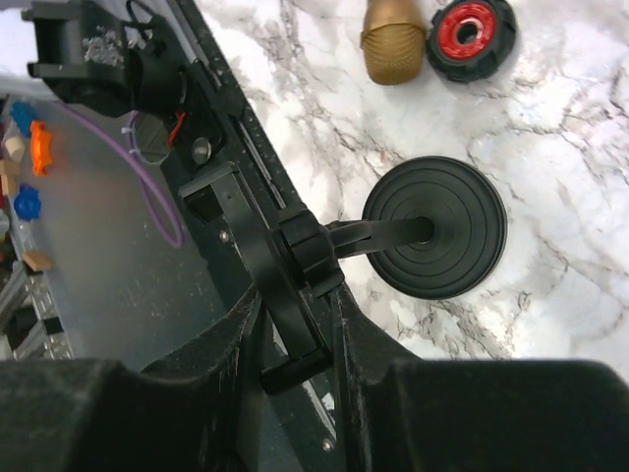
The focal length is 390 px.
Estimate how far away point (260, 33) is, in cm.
38.9
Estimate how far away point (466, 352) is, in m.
0.300
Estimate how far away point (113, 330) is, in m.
0.571
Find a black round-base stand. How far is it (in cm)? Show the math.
Location: (442, 191)
Edge pixels: (427, 158), (444, 298)
Size in the image = √((444 − 427)² + (298 − 158)²) = 141 px
Actual size ≈ 10.6 cm
Depth = focal length × actual size ÷ size in the image = 390 × 10.6 ÷ 141 = 29.3 cm
